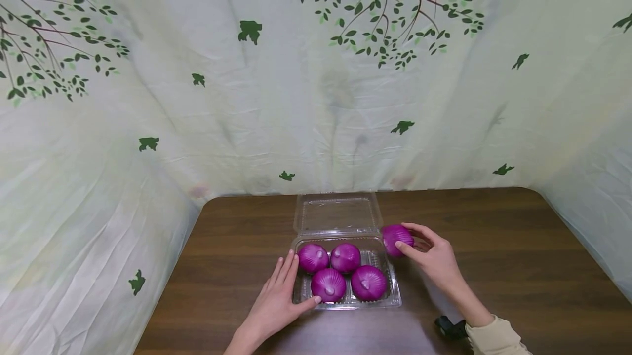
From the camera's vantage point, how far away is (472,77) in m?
0.45

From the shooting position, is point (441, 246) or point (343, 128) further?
point (343, 128)

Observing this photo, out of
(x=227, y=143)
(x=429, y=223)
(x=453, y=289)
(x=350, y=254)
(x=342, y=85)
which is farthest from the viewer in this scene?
(x=429, y=223)

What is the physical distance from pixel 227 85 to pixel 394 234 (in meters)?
0.48

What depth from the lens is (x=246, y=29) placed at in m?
0.40

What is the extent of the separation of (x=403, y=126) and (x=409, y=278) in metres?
0.39

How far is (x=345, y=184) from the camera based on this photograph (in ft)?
2.31

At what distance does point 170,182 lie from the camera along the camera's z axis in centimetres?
65.8

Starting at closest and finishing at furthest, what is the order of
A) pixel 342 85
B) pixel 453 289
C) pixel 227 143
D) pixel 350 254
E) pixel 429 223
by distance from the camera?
1. pixel 453 289
2. pixel 342 85
3. pixel 350 254
4. pixel 227 143
5. pixel 429 223

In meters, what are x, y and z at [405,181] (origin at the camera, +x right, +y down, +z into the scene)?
(0.237, 0.015, 0.698)

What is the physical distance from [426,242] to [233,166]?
20.89 inches

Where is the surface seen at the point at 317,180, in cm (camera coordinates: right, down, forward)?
(-2.3, 1.0, 70.6)

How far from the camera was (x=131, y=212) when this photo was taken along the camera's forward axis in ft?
1.66

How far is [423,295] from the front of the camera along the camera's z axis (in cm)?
50.4

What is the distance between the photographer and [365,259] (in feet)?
1.89

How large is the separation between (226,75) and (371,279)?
53.4 cm

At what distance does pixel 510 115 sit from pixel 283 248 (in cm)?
62.9

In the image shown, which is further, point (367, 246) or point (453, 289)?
point (367, 246)

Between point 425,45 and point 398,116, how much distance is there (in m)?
0.16

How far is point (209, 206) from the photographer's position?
0.74 metres

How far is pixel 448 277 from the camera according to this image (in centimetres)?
39.9

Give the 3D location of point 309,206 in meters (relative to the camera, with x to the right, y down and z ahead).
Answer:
(-0.047, 0.095, 0.700)

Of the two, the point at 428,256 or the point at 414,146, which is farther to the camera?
the point at 414,146
